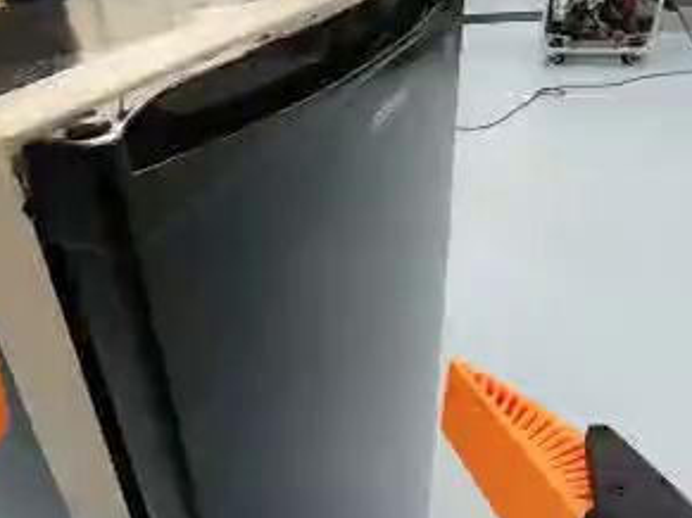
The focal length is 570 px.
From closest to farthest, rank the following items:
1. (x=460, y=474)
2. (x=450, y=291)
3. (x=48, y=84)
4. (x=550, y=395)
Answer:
(x=48, y=84) < (x=460, y=474) < (x=550, y=395) < (x=450, y=291)

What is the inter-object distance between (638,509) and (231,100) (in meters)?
0.168

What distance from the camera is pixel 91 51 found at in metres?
0.249

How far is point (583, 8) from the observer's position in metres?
3.198

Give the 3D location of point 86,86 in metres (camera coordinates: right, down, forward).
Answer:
(-0.093, -0.062, 0.190)

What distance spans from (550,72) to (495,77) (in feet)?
0.861

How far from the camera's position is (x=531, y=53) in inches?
138.40

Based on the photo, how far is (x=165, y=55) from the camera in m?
0.225

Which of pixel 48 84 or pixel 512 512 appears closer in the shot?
pixel 512 512

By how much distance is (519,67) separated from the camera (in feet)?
10.720

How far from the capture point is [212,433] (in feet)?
0.720

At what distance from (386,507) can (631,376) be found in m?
0.844

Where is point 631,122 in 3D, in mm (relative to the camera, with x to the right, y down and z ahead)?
(1087, -538, 2471)

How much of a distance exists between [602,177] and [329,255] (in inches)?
76.36

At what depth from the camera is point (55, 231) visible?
0.161m

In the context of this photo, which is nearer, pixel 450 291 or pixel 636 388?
pixel 636 388

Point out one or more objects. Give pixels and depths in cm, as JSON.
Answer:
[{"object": "glossy black door", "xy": [312, 340], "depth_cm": 29.8}, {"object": "pale upright strip", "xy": [22, 305], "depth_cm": 18.7}]

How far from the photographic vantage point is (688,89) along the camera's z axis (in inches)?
110.16
